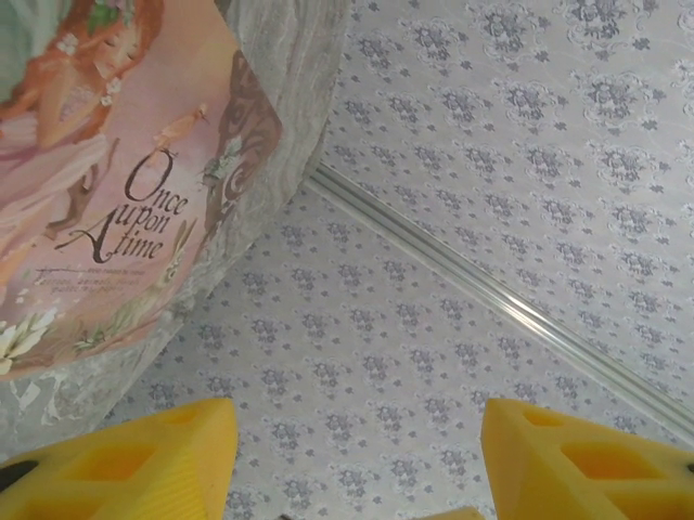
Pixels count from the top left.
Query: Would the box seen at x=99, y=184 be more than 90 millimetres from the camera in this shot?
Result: yes
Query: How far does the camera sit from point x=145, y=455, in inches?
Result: ~2.8 inches
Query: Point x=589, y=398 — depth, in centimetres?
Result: ~76.5 centimetres
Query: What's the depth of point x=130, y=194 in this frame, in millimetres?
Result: ~181 millimetres
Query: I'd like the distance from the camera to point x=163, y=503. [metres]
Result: ~0.061 metres
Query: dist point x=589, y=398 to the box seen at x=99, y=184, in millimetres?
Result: ~856 millimetres
